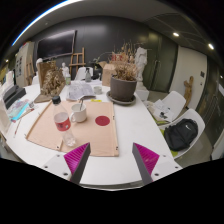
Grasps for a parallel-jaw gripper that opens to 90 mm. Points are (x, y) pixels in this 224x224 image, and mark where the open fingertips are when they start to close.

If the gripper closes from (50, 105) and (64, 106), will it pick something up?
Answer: Yes

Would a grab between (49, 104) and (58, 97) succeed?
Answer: No

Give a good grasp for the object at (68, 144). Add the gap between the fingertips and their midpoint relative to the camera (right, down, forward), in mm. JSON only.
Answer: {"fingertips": [[52, 110], [65, 101]], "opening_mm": 63, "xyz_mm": [-182, -19, 256]}

